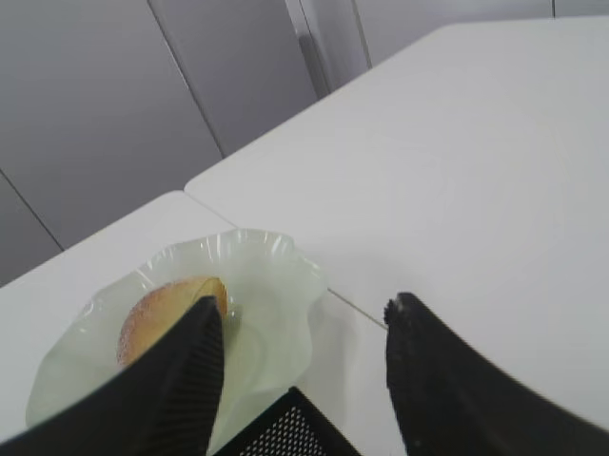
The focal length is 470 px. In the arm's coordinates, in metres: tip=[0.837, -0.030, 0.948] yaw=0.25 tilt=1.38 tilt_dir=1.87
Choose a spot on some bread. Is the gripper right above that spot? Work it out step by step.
Bread: at (164, 306)
Going straight down, the gripper lands: below the picture
Offset right in the picture ≈ -0.145 m
Offset up in the picture ≈ 0.166 m
Picture right, in the arm's axes = (cos(yaw), sin(yaw)) = (cos(0.25), sin(0.25)) = (0.969, 0.247)
Picture up, in the arm's axes = (-sin(yaw), cos(yaw)) = (-0.247, 0.969)
Move = offset right × picture right + offset up × picture up = -0.145 × (0.969, 0.247) + 0.166 × (-0.247, 0.969) = (-0.182, 0.125) m
Target = tip + move = (0.837, -0.030) + (-0.182, 0.125) = (0.655, 0.095) m
Distance to move = √((-0.182)² + 0.125²) = 0.221 m
Lined up (within 0.02 m)? 0.221 ≥ 0.02, so no
